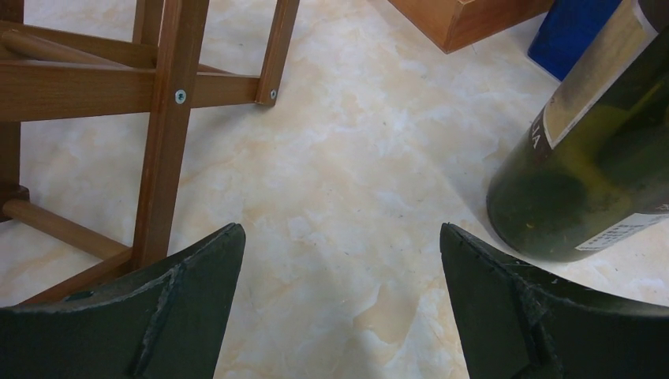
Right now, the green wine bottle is 4.2 inches from the gripper tips.
